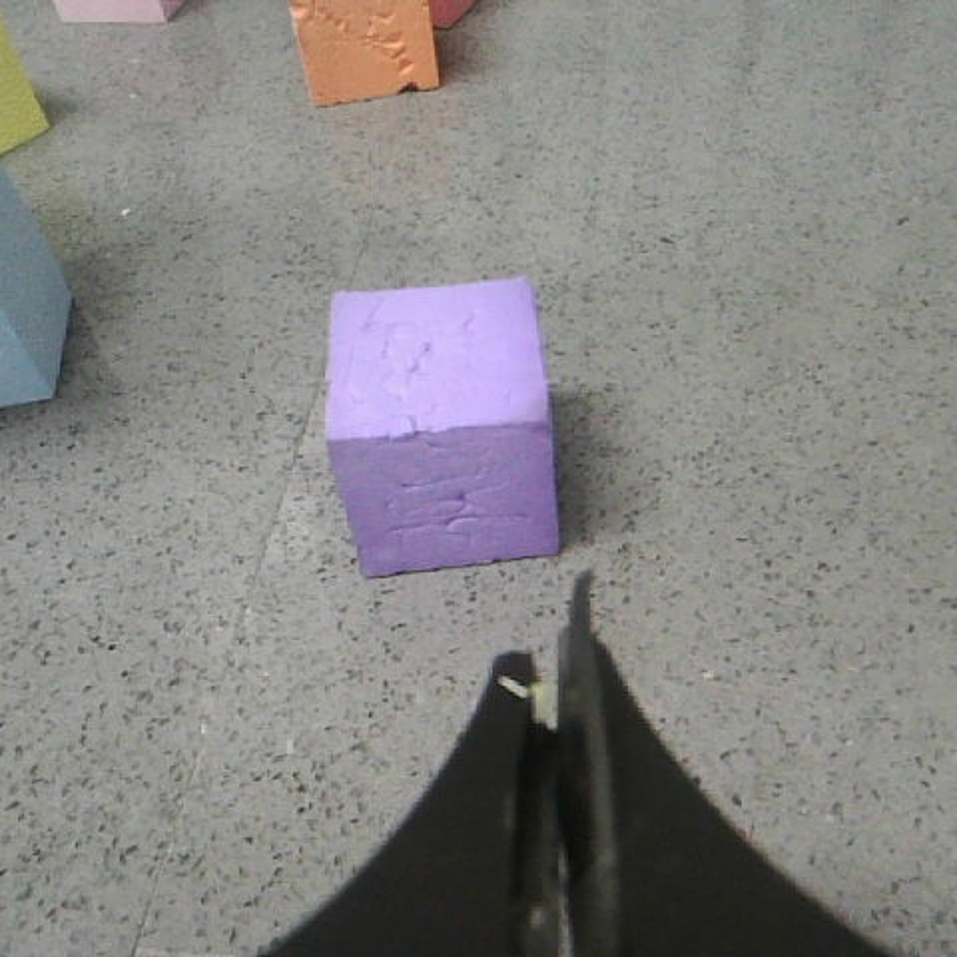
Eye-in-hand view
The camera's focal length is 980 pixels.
From where the picture was taken, the purple cube is about 10.0 inches away.
The purple cube is approximately 2.2 inches in width.
Measured along its longest side, the purple cube is about 3.2 inches.
